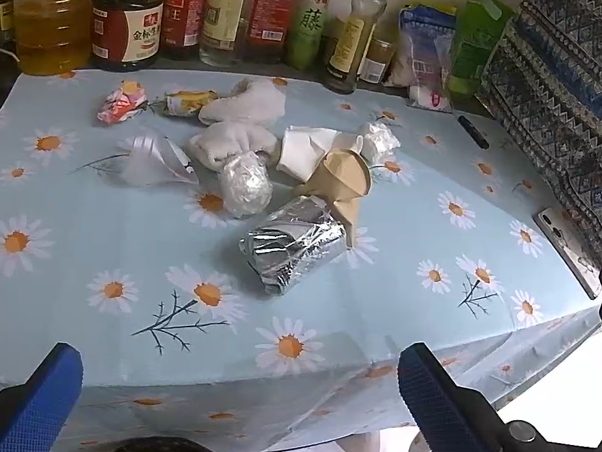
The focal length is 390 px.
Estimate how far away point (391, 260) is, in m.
0.367
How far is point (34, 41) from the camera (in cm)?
42.2
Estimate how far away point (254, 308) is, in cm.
30.8
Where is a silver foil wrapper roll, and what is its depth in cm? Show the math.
Location: (299, 237)
Edge pixels: (253, 269), (332, 215)
Size in the image = √((332 - 253)² + (269 - 215)²) = 96 px
Actual size ≈ 7.4 cm
Distance from the camera = focal length · actual size / size in the image = 390 · 7.4 / 96 = 30.1 cm
